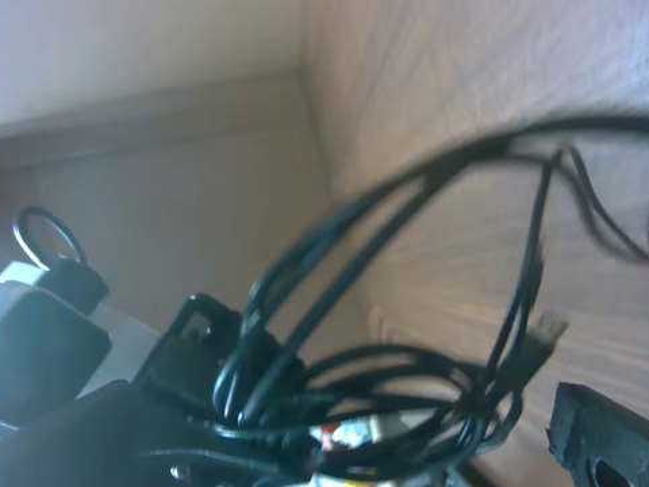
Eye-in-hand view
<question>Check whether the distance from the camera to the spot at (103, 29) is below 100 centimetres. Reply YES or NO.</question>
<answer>YES.</answer>
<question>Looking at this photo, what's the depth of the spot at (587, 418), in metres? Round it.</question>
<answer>0.08 metres.</answer>
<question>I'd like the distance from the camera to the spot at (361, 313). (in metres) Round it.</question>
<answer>0.97 metres.</answer>
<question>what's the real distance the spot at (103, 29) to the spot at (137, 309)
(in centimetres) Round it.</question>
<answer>54 centimetres.</answer>
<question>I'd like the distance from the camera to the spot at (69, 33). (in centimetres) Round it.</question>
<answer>72 centimetres.</answer>
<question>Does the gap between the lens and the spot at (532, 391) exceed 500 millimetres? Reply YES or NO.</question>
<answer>NO.</answer>
